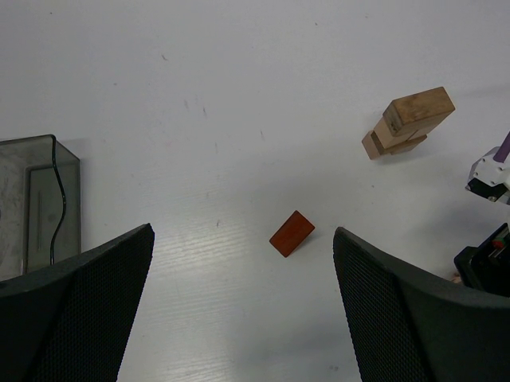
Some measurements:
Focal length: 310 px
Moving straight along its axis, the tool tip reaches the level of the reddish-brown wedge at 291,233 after 11.6 cm.
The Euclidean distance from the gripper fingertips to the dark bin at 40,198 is 36.6 cm.
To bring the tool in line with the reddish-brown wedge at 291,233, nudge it right.
